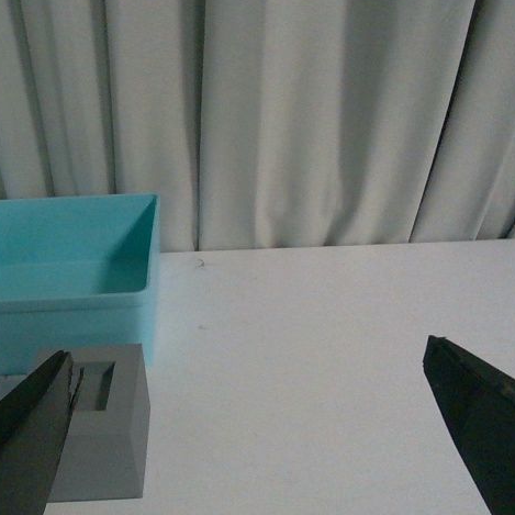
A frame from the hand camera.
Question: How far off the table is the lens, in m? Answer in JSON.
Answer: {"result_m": 0.332}

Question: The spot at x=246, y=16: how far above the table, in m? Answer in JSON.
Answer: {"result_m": 0.309}

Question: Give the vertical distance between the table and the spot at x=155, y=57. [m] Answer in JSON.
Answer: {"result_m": 0.269}

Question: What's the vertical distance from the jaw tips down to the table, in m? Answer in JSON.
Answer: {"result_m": 0.261}

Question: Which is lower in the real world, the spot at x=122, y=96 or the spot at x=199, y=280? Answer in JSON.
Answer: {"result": "spot at x=199, y=280"}

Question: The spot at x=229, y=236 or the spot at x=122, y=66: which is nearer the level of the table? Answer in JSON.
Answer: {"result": "spot at x=229, y=236"}

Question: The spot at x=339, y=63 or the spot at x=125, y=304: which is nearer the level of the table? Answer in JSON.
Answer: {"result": "spot at x=125, y=304"}

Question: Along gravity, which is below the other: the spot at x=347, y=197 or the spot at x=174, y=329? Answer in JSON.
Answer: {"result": "spot at x=174, y=329"}

